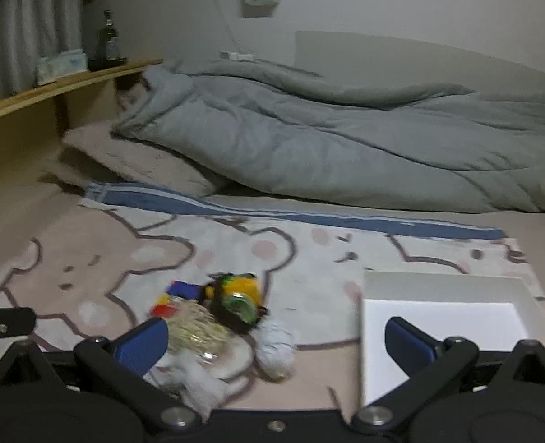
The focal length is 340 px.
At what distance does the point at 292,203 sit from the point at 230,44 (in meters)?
0.786

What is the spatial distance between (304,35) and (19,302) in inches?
47.01

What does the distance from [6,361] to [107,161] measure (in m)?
0.763

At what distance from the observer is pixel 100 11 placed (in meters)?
1.129

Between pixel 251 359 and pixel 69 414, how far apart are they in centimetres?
36.7

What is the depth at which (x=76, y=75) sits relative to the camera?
2.790 ft

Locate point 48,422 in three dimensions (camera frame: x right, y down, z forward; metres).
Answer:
(-0.042, 0.037, 0.044)

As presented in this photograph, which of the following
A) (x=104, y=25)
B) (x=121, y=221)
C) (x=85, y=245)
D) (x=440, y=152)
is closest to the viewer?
(x=85, y=245)

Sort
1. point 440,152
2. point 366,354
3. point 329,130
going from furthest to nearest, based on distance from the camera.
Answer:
1. point 329,130
2. point 440,152
3. point 366,354

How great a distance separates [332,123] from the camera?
2.772ft

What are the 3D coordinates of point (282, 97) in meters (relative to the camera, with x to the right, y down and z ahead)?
(0.027, -0.359, 0.929)

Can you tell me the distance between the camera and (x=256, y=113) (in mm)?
856

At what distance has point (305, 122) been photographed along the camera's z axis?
865 mm

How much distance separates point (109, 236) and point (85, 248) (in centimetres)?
5.8

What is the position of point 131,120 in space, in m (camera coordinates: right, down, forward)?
(-0.330, -0.239, 0.713)

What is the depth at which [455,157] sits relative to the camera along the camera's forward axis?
2.358 ft

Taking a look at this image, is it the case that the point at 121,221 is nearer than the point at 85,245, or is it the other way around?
the point at 85,245

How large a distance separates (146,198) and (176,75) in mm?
355

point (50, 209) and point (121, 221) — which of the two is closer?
point (121, 221)

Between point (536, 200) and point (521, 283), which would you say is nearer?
point (521, 283)

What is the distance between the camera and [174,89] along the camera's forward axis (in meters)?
0.763

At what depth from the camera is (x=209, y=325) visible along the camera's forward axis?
41.1 cm

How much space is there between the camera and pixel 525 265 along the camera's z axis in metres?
0.491
